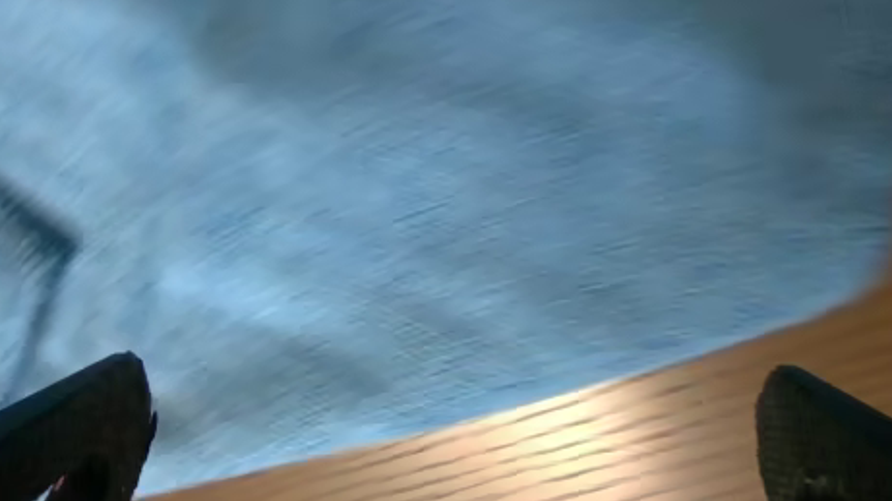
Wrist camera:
[request] How much farther forward along the approach axis is the blue cloth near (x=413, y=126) than the fingertips? Round it.
[reply] About 6 centimetres along the axis.
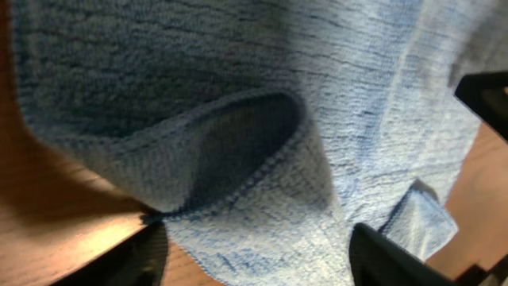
[request] How much farther forward along the approach axis is the cloth near (x=265, y=114) than the fingertips? Round it.
[reply] About 3 centimetres along the axis.
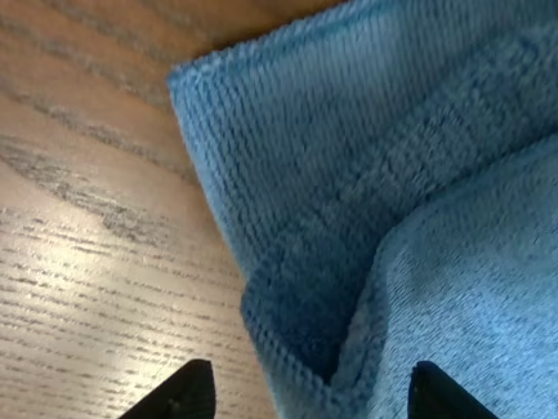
[request] How much farther forward along the approach axis is the blue cloth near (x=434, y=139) than the fingertips? Round it.
[reply] About 4 centimetres along the axis.
